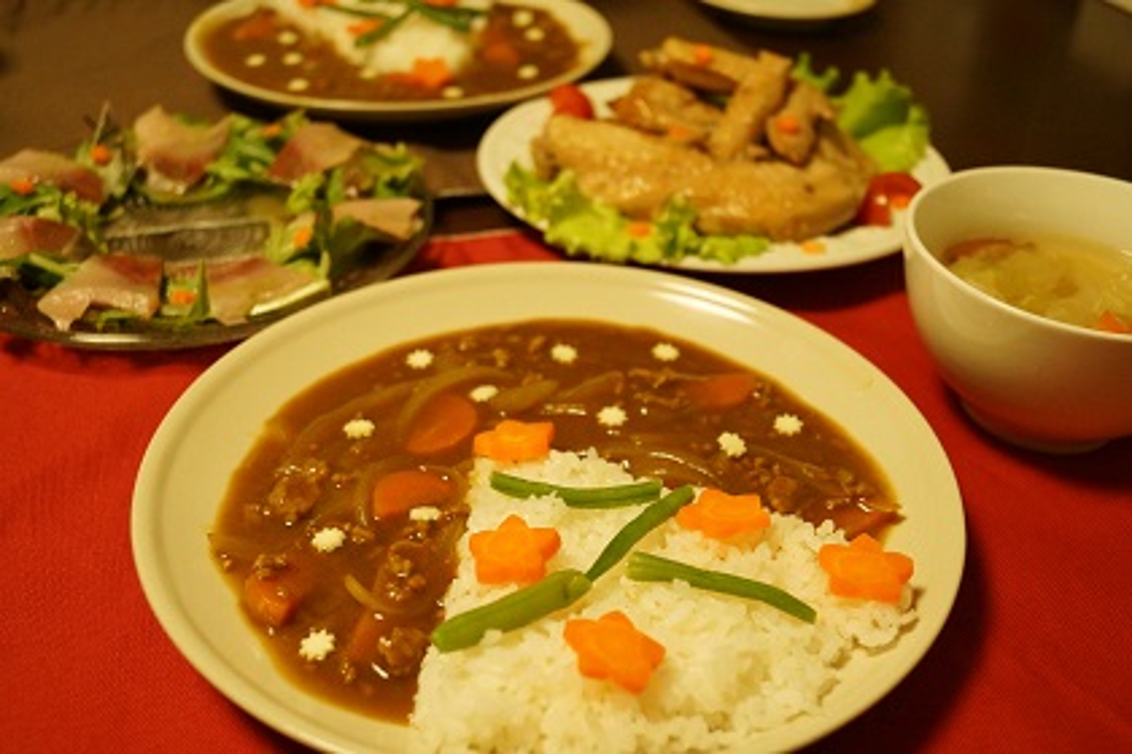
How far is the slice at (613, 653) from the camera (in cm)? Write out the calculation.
Edges: (568, 621), (653, 676)
True span ≈ 2.6 cm
Span in pixels = sqrt((653 - 568)^2 + (676 - 621)^2) = 101 px
Focal length ≈ 1220 px
Distance from the camera = focal length * true span / span in pixels = 1220 * 2.6 / 101 = 31.4 cm
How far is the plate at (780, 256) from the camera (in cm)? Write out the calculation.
Edges: (482, 134), (903, 230)
True span ≈ 21.7 cm
Span in pixels = sqrt((903 - 482)^2 + (230 - 134)^2) = 432 px
Distance from the camera = focal length * true span / span in pixels = 1220 * 21.7 / 432 = 61.3 cm
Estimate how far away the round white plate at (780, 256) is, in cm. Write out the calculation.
Edges: (482, 134), (903, 230)
True span ≈ 21.7 cm
Span in pixels = sqrt((903 - 482)^2 + (230 - 134)^2) = 432 px
Distance from the camera = focal length * true span / span in pixels = 1220 * 21.7 / 432 = 61.3 cm
